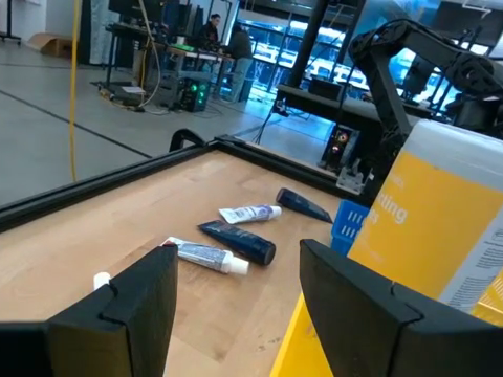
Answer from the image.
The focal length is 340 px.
<question>How much up-down offset separates the yellow slotted plastic basket at column 299, row 359 from the TCP's approach line in the tool frame?</question>
<answer>down: 18.2cm</answer>
<question>Distance the end effector must still advance to draw even with the yellow slotted plastic basket at column 299, row 359?</question>
<answer>about 13.0cm</answer>
<question>left or right of the jaws: the small white tube at column 257, row 213</question>
<answer>right</answer>
<question>Tell me whether the yellow slotted plastic basket at column 299, row 359 sits left of the fingers.</question>
<answer>nope</answer>
<question>how far in front of the tool tip is the small white tube at column 257, row 213, along the approach</question>
<answer>about 37.0cm</answer>
